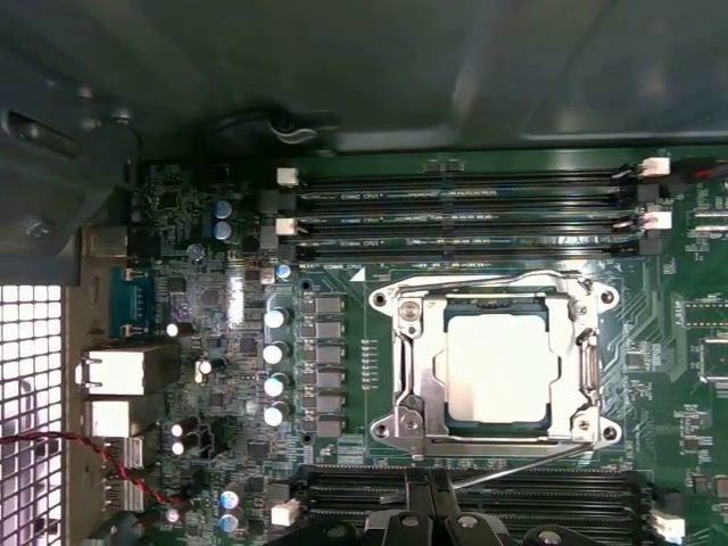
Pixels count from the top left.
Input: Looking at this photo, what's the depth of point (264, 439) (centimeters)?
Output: 19.3 centimeters.
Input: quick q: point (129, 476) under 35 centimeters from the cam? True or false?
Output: True.
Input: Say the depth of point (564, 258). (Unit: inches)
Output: 7.3 inches.
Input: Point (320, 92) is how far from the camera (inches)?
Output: 5.7 inches.
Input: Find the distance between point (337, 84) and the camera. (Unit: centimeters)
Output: 13.9 centimeters.
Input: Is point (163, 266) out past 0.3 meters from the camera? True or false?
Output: False.
